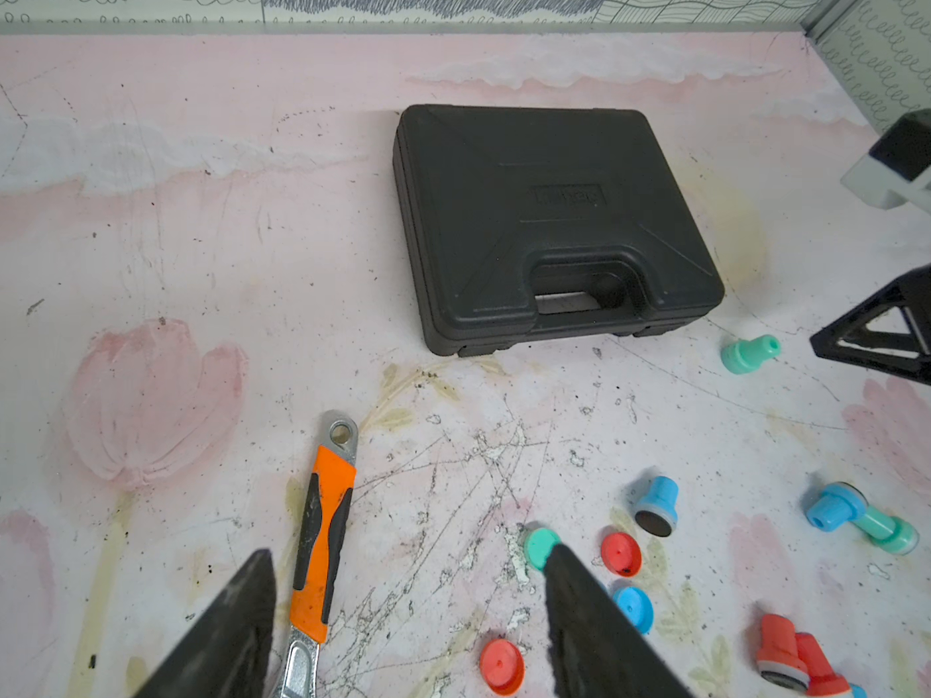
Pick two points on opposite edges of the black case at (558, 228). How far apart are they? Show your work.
Physical span ~ 18.3 cm
Endpoints: (545, 109), (570, 335)
Span in pixels = sqrt((570 - 545)**2 + (335 - 109)**2) = 227 px
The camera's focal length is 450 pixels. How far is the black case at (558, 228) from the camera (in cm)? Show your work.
Depth = focal length * physical span / span in pixels = 450 * 18.3 / 227 = 36.3 cm
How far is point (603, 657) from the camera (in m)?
0.068
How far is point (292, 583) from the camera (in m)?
0.272
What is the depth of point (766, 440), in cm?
37.1
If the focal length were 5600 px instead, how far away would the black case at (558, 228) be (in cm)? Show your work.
Depth = focal length * physical span / span in pixels = 5600 * 18.3 / 227 = 451.5 cm
